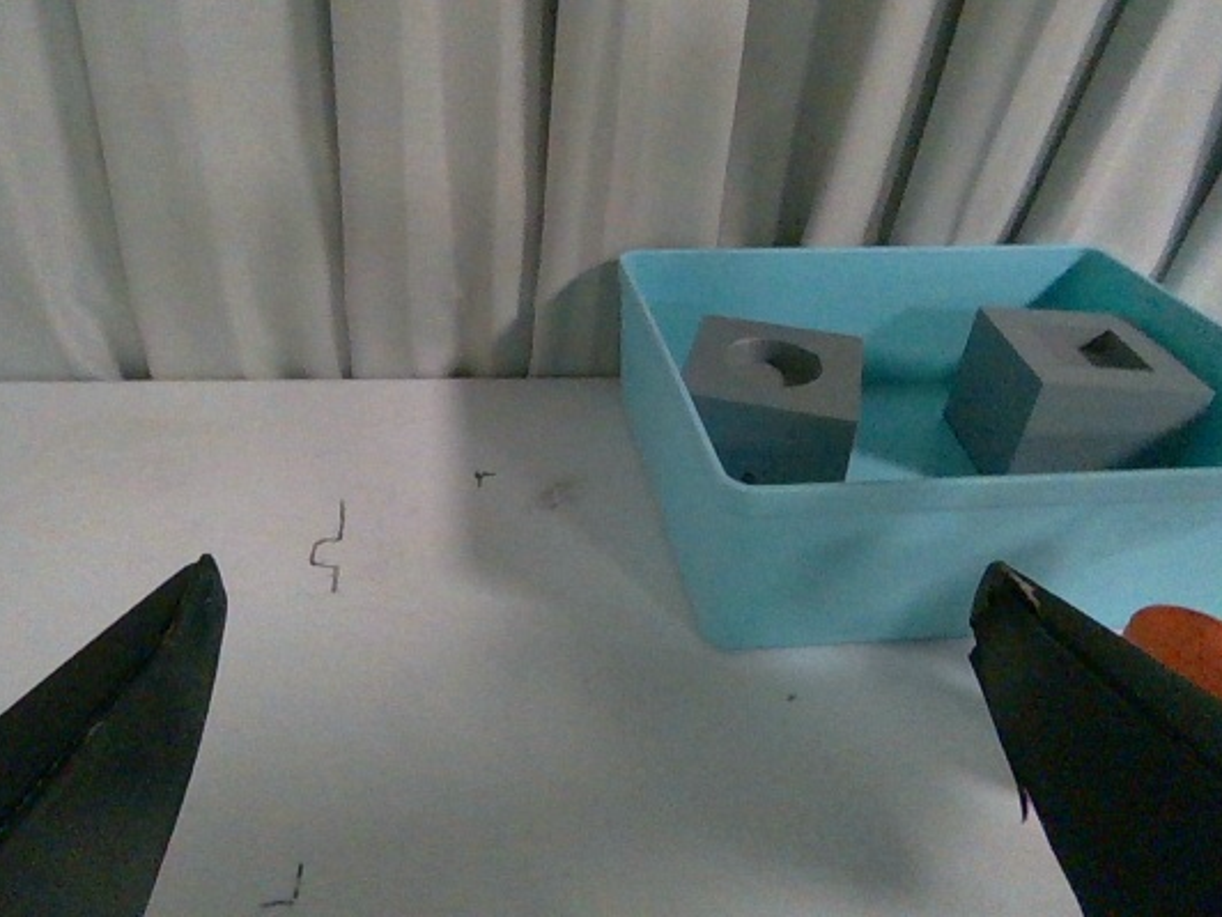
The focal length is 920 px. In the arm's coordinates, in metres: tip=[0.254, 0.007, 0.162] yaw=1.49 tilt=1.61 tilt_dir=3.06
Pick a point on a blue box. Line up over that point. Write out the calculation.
Blue box: at (876, 555)
Spot straight below the gripper: below the image
Error right in the image ≈ 0.161 m
Error up in the image ≈ 0.231 m
Image right, in the arm's axes = (cos(yaw), sin(yaw)) = (cos(1.49), sin(1.49)) = (0.081, 0.997)
Image up, in the arm's axes = (-sin(yaw), cos(yaw)) = (-0.997, 0.081)
Move = error right × image right + error up × image up = 0.161 × (0.081, 0.997) + 0.231 × (-0.997, 0.081) = (-0.217, 0.179) m
New position = tip + move = (0.254, 0.007) + (-0.217, 0.179) = (0.037, 0.186) m
Length of the move = √((-0.217)² + 0.179²) = 0.281 m
Lined up before the move (within 0.02 m)? 0.281 ≥ 0.02, so no
